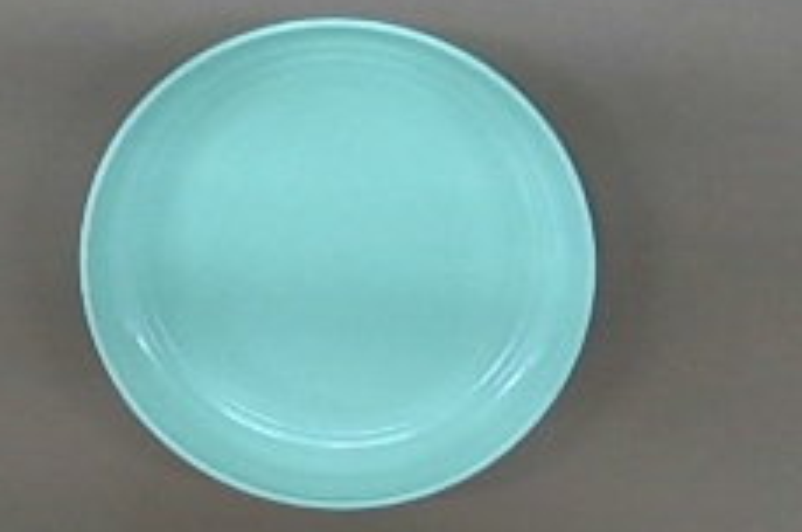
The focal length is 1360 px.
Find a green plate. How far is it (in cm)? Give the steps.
Pixel: (341, 232)
Opposite edges: (82, 264), (593, 264)
Apparent size = 593 - 82 = 511 px
Physical size ≈ 19.7 cm
Distance from the camera = focal length × physical size / apparent size = 1360 × 19.7 / 511 = 52.4 cm
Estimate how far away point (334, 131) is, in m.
0.529
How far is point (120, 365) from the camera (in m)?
0.536
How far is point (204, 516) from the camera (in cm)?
57.6
